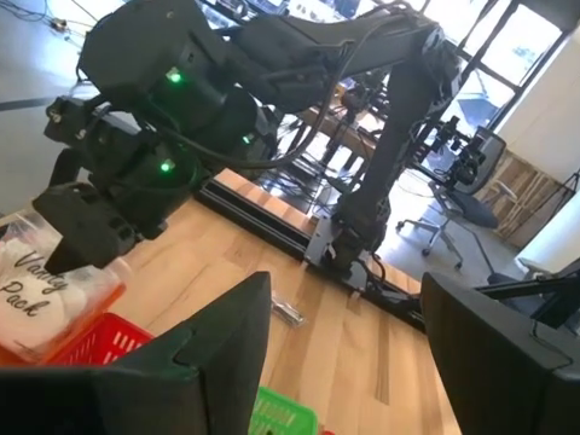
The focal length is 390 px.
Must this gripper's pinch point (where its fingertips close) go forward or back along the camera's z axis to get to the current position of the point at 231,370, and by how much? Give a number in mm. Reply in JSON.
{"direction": "back", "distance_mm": 38}

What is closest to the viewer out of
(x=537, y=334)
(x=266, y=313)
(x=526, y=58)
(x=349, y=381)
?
(x=537, y=334)

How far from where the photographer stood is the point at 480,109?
4.33 m

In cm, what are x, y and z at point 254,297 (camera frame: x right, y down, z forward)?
(-0.8, 1.7, 8.6)

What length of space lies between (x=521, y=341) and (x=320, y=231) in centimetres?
70.7

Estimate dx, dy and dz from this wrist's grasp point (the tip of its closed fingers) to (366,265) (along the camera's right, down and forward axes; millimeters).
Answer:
(126, 69, 615)

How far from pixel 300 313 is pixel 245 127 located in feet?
1.20

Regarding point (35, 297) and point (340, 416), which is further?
point (340, 416)

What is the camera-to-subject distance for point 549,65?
3830 mm

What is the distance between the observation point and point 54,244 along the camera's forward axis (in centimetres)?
38.6

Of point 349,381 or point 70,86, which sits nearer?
point 349,381

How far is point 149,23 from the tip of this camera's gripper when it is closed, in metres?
0.21

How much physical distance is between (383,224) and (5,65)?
291.1 cm

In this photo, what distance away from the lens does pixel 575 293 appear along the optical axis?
0.62 metres

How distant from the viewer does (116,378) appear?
3.7cm

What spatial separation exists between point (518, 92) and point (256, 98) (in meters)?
4.76

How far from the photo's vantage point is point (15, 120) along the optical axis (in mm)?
2170

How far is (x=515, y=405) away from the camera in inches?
2.48

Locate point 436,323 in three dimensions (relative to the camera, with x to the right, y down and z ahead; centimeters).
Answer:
(3.6, 2.6, 9.3)

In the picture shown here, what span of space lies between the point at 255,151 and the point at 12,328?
0.24 m

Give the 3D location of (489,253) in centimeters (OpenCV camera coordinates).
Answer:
(196.5, 35.0, 369.6)

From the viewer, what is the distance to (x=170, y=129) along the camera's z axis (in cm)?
27.4

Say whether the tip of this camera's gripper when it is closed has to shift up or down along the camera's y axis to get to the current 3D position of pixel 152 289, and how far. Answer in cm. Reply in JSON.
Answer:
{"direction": "down", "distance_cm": 7.0}

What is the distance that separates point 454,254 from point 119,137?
3.64 meters

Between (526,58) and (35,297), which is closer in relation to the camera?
(35,297)

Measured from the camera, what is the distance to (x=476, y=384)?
0.07 metres

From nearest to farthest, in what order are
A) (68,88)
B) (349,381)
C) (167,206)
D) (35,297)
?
(167,206), (35,297), (349,381), (68,88)
